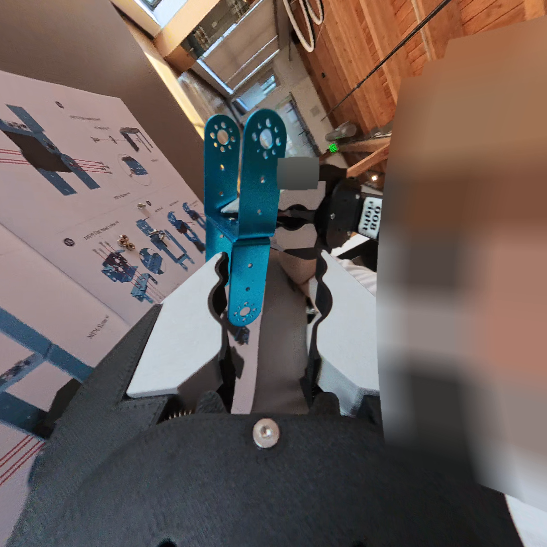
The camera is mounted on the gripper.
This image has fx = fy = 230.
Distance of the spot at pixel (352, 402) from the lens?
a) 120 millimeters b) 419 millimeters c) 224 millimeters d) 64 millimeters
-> d
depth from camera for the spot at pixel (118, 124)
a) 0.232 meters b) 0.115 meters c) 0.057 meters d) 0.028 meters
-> a
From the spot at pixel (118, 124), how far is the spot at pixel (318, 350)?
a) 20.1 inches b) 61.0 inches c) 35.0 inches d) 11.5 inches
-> d
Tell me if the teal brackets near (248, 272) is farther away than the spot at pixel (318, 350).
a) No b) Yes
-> b
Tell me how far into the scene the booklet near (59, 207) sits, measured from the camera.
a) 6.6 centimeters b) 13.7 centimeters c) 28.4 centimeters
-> b
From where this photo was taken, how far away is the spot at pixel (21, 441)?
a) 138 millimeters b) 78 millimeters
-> b
